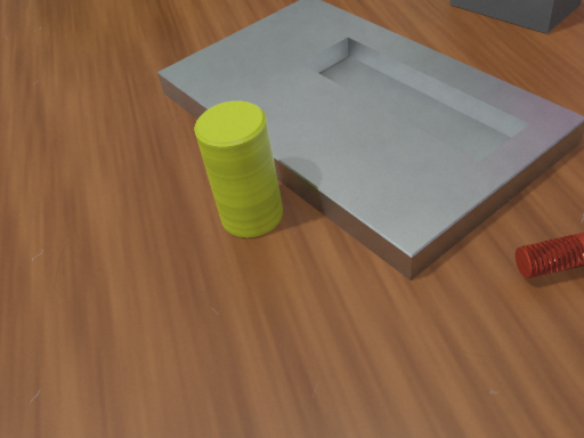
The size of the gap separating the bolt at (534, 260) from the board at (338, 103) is 1.8 cm.
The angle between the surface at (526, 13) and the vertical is 0 degrees.
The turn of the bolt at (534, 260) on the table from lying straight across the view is 11 degrees.
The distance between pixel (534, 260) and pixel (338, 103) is 10.0 cm.
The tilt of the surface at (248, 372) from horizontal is 0 degrees.
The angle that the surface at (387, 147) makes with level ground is 0 degrees.
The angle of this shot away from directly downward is 44 degrees.
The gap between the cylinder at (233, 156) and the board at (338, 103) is 0.7 cm.
